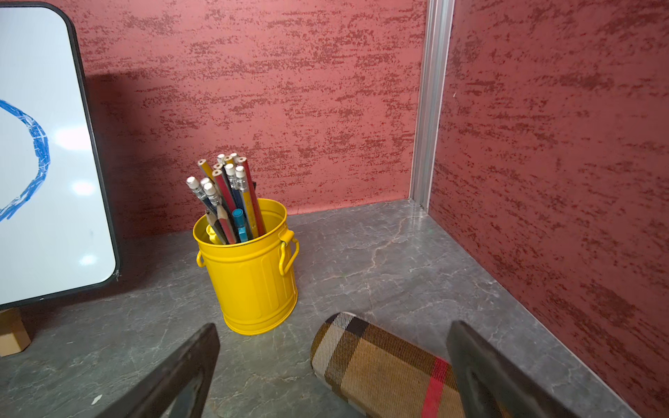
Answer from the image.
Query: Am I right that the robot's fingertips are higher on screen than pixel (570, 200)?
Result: No
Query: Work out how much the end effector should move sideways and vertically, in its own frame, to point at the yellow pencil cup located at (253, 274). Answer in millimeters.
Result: Left: 77 mm, down: 71 mm
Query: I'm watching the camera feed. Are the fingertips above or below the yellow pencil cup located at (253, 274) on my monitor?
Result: Below
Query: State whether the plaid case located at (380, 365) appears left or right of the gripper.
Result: Right
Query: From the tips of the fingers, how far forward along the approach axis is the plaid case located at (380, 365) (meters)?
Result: 0.054 m
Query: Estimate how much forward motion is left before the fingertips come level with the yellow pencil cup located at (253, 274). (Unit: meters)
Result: 0.113 m
